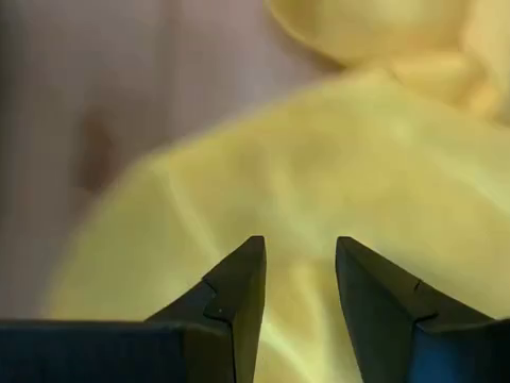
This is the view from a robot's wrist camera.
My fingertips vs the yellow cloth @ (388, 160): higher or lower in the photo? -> Lower.
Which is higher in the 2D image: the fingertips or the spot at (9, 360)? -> The fingertips.
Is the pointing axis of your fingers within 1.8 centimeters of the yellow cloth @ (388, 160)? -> Nope.
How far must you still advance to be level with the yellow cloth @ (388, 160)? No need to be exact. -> 0.02 meters.
